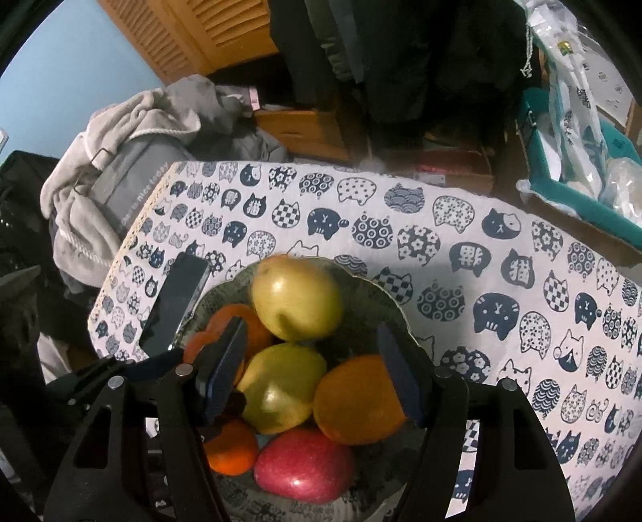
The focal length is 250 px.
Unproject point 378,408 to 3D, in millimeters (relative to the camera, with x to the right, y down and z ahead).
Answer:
(38, 82, 115)

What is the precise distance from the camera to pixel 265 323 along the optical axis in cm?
19.1

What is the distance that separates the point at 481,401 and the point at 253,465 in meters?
0.152

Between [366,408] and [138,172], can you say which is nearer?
[366,408]

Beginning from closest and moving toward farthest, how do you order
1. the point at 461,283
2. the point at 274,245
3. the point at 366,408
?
1. the point at 366,408
2. the point at 461,283
3. the point at 274,245

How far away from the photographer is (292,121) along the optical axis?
677 mm

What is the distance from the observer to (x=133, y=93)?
639mm

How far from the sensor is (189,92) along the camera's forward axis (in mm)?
512

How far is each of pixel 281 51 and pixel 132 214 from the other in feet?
1.498

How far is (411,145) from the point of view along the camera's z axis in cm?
59.1

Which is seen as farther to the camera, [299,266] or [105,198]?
[105,198]

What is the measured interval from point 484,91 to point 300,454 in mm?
542

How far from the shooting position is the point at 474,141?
0.463 meters

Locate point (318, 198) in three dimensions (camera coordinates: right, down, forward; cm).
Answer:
(0.9, -6.8, 26.7)

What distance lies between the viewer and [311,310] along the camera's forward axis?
0.574 ft

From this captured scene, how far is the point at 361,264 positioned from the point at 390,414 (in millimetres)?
146

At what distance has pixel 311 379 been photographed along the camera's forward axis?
15.7 cm
